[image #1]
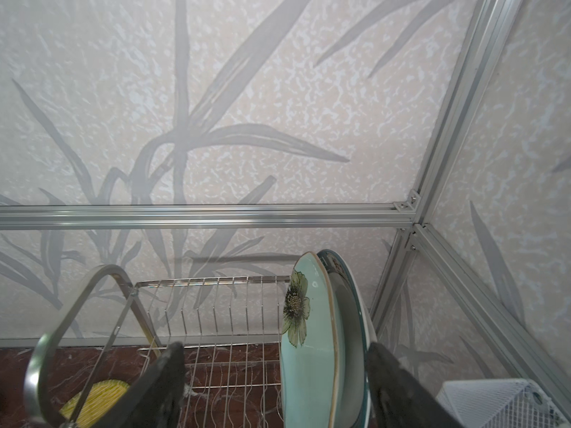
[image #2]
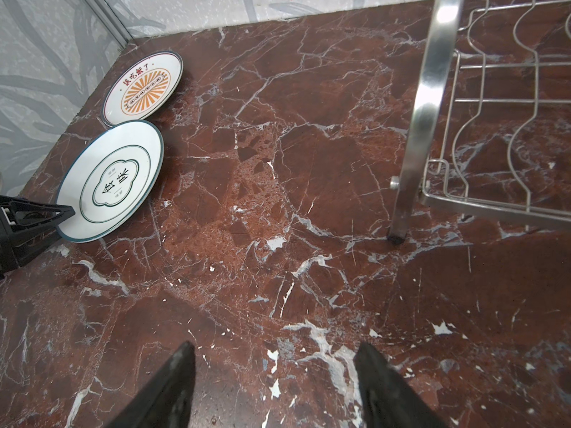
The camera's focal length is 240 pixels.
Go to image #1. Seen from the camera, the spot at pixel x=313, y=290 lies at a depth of 11.8 in.
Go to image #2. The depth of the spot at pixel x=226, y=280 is 10.1 in.
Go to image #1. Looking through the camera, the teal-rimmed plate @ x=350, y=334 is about 8.5 in away.
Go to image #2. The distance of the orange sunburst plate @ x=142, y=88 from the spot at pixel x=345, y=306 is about 20.2 in.
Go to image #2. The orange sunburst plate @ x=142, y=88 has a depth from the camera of 18.1 in.
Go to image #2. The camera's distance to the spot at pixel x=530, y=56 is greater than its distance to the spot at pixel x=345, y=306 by 2.0 in.
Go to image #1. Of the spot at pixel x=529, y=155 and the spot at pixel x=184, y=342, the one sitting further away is the spot at pixel x=184, y=342.
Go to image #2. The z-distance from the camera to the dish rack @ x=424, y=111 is 4.7 in.
